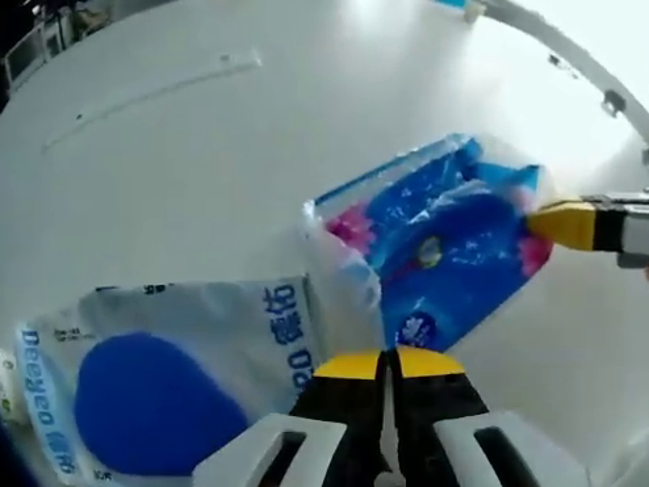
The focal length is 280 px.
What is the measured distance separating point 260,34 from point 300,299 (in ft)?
1.217

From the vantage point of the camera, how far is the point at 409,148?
208 mm

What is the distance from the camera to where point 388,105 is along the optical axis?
0.237m

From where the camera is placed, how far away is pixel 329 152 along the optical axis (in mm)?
196

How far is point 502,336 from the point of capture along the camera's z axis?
0.138 meters

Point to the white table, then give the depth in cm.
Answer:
(171, 168), 17.8 cm

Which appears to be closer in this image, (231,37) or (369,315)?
(369,315)

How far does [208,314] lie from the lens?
0.123m

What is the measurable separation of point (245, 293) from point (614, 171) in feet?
1.864

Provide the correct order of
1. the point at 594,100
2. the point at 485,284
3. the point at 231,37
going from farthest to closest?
the point at 594,100, the point at 231,37, the point at 485,284

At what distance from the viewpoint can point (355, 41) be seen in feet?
1.041

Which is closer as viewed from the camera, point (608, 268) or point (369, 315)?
point (369, 315)

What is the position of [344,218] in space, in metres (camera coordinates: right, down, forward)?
(0.010, -0.012, 0.138)

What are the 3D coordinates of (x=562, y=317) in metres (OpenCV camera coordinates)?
(0.171, 0.059, 0.145)

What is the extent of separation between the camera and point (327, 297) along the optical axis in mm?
128

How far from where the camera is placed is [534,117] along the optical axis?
286 mm

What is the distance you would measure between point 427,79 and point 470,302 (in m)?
0.281

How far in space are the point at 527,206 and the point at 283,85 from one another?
23.3cm
